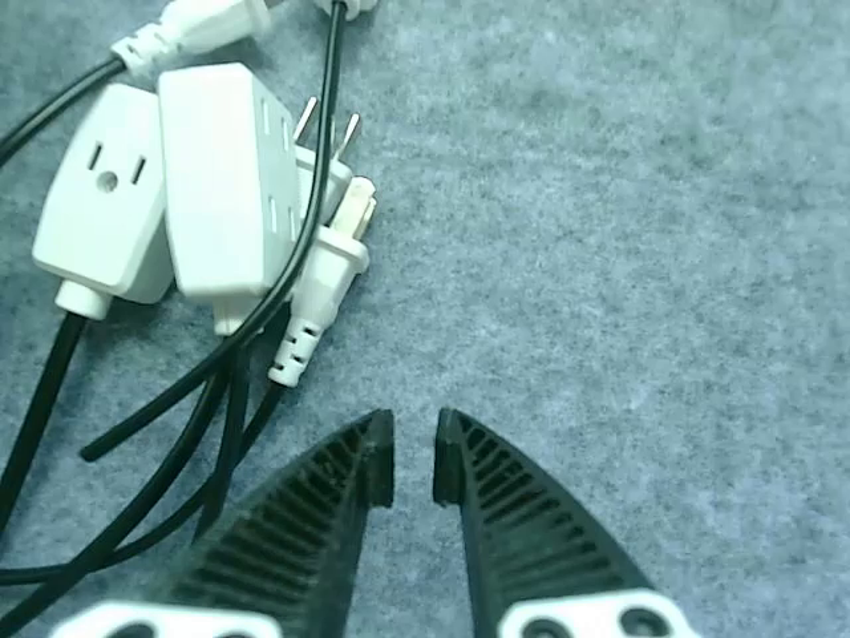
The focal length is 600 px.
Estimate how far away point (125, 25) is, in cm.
17.5
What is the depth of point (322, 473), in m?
0.10
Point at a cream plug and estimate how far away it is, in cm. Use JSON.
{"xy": [327, 273], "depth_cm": 15.0}
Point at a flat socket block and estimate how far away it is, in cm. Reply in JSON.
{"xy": [219, 186], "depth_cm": 13.3}
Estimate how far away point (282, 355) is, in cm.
15.0
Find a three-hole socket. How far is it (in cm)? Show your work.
Pixel: (101, 200)
Edges: (94, 289), (148, 92)
Span in pixels = √((148 - 94)² + (289 - 92)²) = 204 px
Real span ≈ 5.0 cm
Depth = focal length · real span / span in pixels = 600 · 5.0 / 204 = 14.7 cm
